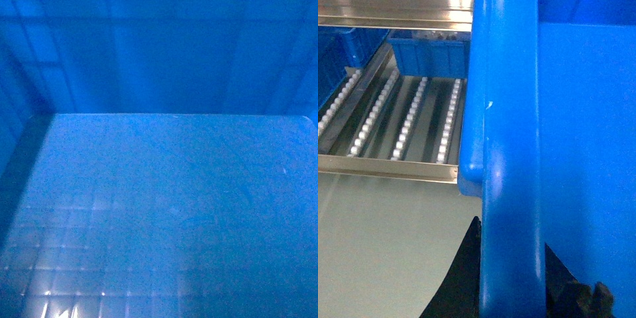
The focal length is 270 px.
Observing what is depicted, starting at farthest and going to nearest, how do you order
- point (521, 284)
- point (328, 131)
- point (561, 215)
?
point (328, 131)
point (561, 215)
point (521, 284)

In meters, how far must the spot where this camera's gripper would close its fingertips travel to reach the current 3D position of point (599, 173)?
0.160

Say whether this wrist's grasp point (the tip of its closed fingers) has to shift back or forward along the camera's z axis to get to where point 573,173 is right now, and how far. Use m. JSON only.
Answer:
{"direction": "forward", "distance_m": 0.127}

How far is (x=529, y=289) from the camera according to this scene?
0.064 meters

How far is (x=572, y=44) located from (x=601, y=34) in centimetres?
3.5

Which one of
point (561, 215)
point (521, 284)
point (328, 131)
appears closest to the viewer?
point (521, 284)

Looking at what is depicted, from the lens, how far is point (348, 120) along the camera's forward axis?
1.052 m

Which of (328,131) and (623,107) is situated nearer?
(623,107)

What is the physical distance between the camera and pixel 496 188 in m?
0.070

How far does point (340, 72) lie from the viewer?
1194mm

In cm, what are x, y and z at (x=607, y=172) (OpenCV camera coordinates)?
(11.1, 1.2, 22.8)

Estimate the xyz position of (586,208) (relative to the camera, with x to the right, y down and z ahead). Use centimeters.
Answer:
(8.8, 4.0, 21.6)

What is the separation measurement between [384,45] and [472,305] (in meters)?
1.513

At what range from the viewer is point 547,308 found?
0.209ft

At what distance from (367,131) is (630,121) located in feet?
3.120

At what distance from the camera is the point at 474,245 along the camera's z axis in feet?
0.237

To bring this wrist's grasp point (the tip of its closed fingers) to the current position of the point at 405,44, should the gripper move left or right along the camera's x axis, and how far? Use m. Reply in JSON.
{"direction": "left", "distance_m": 0.308}

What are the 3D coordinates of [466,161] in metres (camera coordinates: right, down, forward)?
(-0.003, 0.001, 0.075)

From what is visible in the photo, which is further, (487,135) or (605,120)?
(605,120)

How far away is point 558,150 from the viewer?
9.22 inches

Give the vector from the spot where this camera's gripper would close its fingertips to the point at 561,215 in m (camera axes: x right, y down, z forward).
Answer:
(0.061, 0.020, 0.115)

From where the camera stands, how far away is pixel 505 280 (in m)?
0.069

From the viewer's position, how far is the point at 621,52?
0.878ft

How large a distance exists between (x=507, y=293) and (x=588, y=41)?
0.894 feet

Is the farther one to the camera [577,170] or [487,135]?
[577,170]

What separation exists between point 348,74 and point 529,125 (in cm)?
138.8

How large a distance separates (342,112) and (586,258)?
3.598 ft
